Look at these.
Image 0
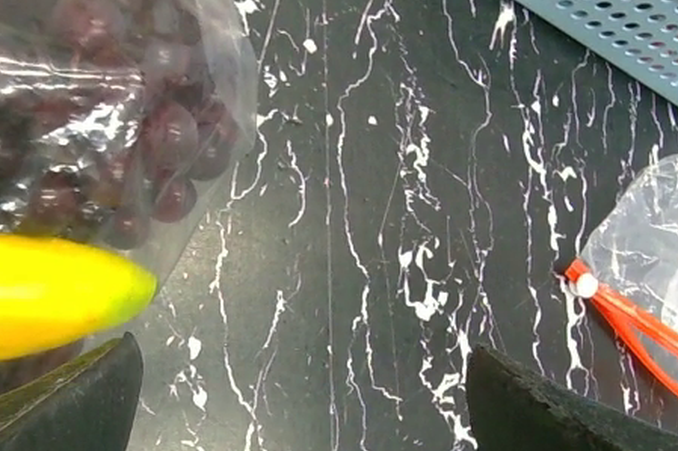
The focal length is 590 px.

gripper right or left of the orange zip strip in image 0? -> left
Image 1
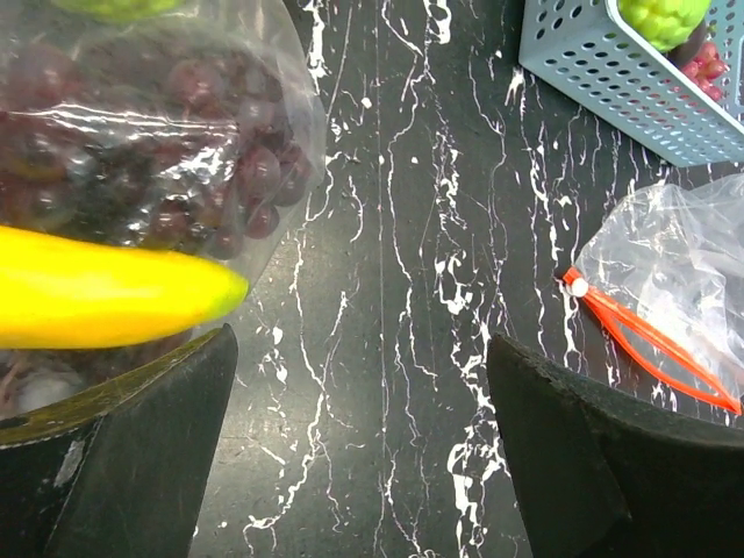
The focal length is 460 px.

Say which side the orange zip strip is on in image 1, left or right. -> right
